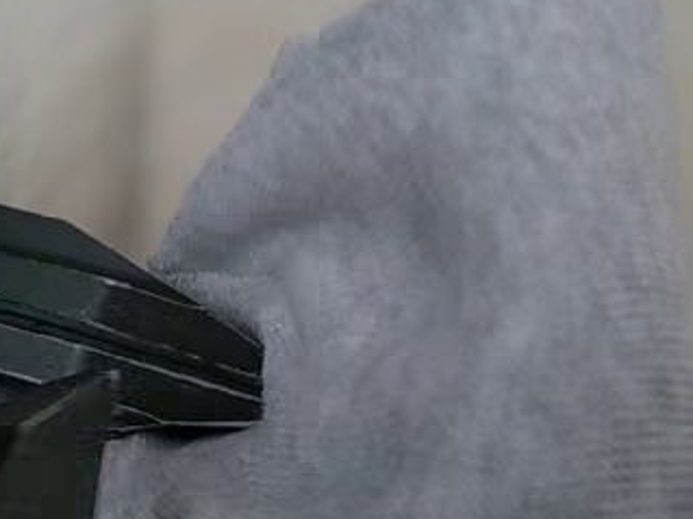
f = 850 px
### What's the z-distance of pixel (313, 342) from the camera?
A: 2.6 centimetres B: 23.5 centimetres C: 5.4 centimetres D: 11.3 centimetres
D

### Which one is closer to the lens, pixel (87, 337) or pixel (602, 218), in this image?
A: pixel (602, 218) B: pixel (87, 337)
A

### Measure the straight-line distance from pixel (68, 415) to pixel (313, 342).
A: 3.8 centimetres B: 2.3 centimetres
A

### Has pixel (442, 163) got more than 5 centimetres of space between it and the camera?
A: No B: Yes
B

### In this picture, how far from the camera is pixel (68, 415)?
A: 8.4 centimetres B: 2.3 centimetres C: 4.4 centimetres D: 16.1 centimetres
A

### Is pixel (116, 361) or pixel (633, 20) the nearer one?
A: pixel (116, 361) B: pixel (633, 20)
B

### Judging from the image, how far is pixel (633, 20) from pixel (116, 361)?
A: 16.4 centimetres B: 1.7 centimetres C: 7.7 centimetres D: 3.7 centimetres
C

